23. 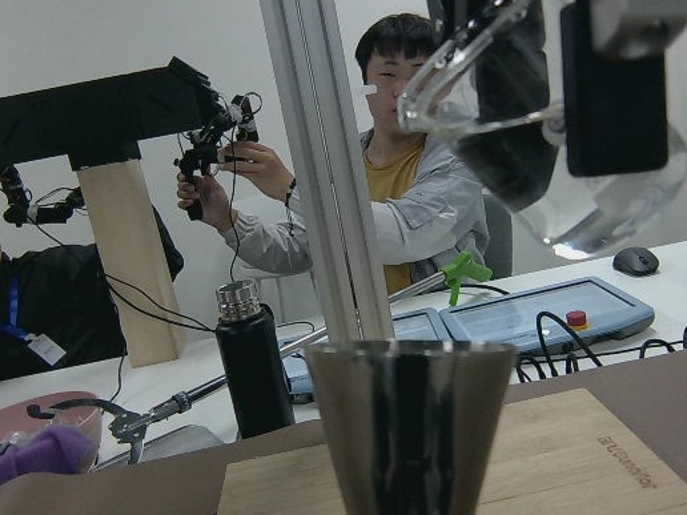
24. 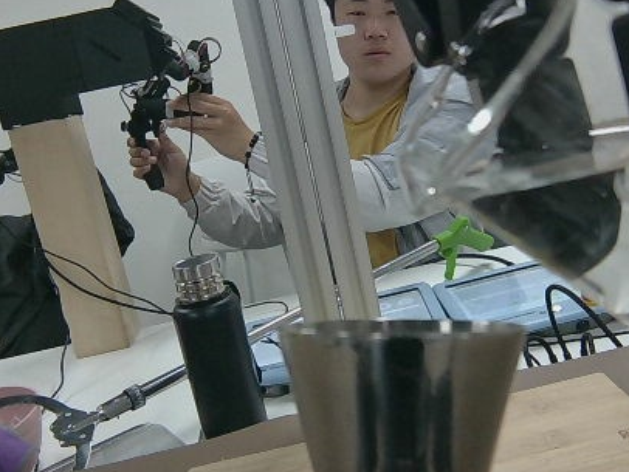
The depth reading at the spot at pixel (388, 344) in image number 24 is 0.10 m.
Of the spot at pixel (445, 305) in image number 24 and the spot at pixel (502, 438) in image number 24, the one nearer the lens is the spot at pixel (502, 438) in image number 24.
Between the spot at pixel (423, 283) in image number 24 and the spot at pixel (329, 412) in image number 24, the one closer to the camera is the spot at pixel (329, 412) in image number 24.
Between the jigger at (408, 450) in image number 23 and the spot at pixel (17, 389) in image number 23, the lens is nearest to the jigger at (408, 450) in image number 23.
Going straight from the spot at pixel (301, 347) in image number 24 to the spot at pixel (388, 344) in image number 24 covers 0.02 m.
